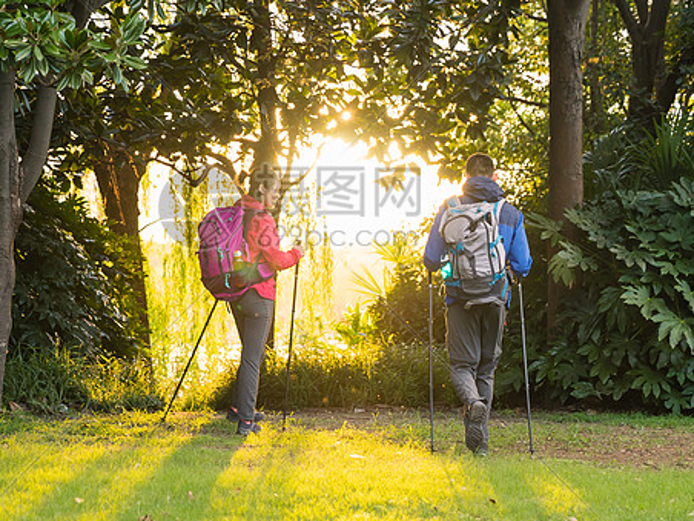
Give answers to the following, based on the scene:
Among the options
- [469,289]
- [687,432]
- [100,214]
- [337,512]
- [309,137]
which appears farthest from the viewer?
[100,214]

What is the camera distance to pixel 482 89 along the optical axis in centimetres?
1069

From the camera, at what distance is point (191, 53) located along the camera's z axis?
35.3 feet

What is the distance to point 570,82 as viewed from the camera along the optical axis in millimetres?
11949

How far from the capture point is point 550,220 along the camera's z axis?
11833 mm

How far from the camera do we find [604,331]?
1136 centimetres

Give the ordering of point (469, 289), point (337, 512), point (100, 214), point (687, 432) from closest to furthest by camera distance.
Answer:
point (337, 512), point (469, 289), point (687, 432), point (100, 214)

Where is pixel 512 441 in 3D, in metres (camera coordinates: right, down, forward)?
(1.34, 1.47, 8.70)

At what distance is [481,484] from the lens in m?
6.16

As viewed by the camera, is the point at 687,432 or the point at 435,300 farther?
the point at 435,300

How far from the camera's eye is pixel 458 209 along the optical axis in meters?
7.85

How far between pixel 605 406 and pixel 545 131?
877cm

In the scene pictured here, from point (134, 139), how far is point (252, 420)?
14.2ft

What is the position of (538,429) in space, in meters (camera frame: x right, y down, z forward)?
(1.72, 1.52, 9.63)

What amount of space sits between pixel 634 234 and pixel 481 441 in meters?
4.37

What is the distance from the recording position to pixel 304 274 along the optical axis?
15597mm

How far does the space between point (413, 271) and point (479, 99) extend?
3.82 meters

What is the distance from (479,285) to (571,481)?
174 centimetres

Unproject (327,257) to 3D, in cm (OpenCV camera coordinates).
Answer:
(-29, -5, 1541)

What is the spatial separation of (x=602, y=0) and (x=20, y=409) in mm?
14859

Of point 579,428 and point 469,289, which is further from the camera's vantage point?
point 579,428

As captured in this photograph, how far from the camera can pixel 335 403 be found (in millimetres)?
11675

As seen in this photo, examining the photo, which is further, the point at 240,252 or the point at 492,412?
the point at 492,412
